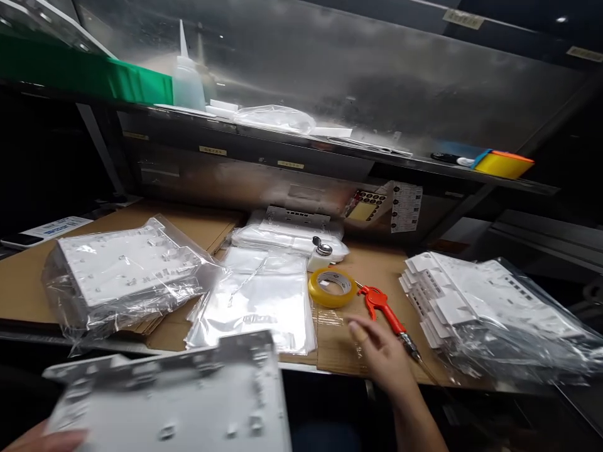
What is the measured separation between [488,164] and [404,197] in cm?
20.8

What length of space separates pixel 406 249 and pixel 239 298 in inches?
25.67

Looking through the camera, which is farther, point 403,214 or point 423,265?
point 403,214

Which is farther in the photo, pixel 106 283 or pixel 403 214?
pixel 403 214

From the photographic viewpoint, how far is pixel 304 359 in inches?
13.28

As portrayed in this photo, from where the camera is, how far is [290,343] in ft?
1.16

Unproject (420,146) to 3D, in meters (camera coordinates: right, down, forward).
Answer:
(0.321, -0.284, 0.529)

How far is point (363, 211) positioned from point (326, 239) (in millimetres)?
202

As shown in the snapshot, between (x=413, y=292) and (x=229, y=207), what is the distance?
2.149ft

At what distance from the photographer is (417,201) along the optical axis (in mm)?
612

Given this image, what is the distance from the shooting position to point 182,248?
0.40 metres

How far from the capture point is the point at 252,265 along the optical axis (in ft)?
1.64

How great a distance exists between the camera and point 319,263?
1.659ft

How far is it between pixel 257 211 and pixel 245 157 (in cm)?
22.5

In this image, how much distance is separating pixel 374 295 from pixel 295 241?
276mm

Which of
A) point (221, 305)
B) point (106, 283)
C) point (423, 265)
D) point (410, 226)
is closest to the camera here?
point (106, 283)

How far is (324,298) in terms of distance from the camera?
0.45m

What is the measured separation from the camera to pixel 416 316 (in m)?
0.46

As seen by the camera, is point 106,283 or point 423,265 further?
point 423,265

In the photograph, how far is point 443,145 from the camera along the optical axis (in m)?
0.53

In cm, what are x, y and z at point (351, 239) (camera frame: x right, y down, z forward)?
(19.1, 6.9, 75.1)

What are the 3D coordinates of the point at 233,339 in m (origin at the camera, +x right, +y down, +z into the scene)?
(-0.080, 0.177, 0.231)

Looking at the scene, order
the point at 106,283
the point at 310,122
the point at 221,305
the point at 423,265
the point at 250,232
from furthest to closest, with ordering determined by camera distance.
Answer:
the point at 250,232, the point at 423,265, the point at 310,122, the point at 221,305, the point at 106,283
